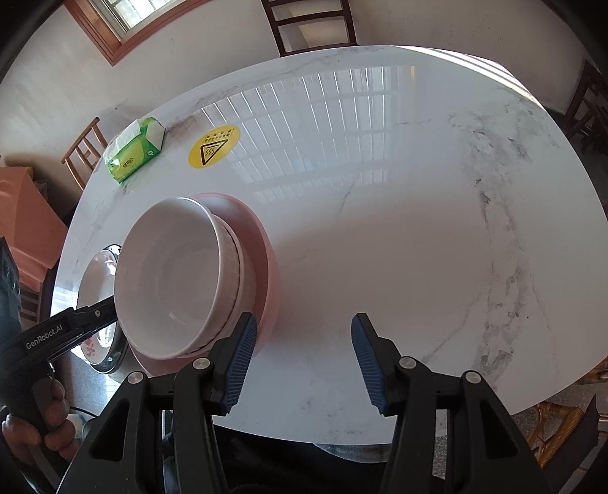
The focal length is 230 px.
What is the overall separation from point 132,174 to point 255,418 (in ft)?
1.684

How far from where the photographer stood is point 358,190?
0.235 meters

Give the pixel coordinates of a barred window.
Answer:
[125, 15]

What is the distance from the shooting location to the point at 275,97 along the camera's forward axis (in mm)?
342

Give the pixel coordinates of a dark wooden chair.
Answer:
[310,25]

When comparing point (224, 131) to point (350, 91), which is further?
point (224, 131)

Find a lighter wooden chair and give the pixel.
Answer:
[86,150]

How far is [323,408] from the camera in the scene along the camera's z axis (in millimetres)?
173

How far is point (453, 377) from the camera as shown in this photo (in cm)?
6.6

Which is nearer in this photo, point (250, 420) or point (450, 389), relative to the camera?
point (450, 389)

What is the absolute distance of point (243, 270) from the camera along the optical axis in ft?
0.470

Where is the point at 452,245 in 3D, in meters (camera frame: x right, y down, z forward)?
(0.144, -0.013, 0.192)

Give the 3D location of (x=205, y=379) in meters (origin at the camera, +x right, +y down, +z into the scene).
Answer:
(-0.034, 0.042, 0.070)

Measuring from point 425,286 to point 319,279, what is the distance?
0.321 ft

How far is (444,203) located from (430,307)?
109 mm

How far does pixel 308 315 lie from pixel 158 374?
0.137m

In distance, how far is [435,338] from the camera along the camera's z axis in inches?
6.72

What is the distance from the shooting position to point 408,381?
0.065 m

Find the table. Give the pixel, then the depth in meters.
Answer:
(399,236), 0.209 meters

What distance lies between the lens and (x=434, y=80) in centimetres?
28.0

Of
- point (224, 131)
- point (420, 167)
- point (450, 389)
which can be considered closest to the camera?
point (450, 389)
